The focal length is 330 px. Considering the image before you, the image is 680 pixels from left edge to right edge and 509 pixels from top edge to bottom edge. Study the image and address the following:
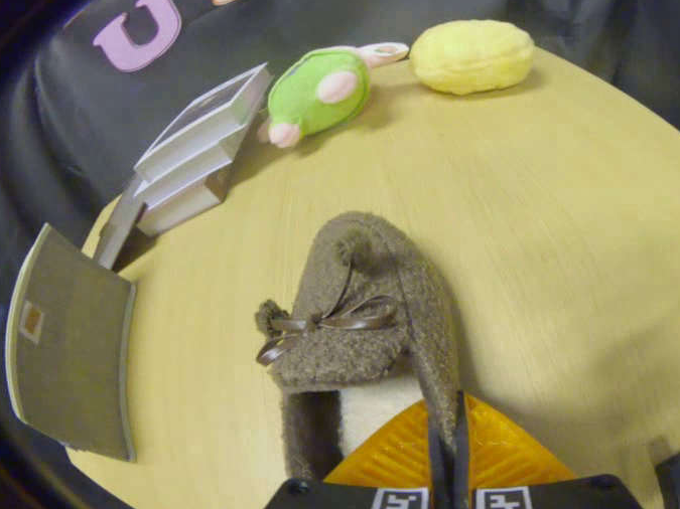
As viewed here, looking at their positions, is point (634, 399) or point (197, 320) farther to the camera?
point (197, 320)

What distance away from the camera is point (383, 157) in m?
0.337

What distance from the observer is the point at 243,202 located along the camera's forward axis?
397 millimetres

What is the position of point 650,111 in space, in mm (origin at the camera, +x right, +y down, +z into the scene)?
(347, -220, 230)

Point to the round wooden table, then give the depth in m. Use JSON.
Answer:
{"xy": [605, 230], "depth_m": 0.189}

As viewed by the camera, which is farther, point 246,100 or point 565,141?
point 246,100

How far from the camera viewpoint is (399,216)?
283 millimetres

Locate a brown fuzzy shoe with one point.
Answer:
(364, 321)

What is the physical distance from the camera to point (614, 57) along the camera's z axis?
417 millimetres

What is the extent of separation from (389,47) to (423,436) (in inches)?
18.01

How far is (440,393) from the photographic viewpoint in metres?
0.117

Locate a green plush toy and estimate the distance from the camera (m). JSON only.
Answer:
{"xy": [318, 90], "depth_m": 0.340}

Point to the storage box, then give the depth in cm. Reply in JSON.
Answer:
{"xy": [197, 150], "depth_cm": 37.9}

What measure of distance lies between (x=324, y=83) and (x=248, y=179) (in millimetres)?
168

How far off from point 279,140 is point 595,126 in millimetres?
363

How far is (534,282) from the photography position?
193 millimetres

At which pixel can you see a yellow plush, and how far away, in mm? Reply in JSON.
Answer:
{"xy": [472, 56], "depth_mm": 297}

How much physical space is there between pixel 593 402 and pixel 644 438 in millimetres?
46

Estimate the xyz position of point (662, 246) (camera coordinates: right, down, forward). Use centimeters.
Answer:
(23.3, -1.1, 15.8)

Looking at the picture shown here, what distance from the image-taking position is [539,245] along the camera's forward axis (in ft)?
0.682

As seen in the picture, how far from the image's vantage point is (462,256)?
23.2 cm

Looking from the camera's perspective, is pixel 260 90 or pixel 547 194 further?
pixel 260 90

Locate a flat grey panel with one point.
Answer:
[70, 347]
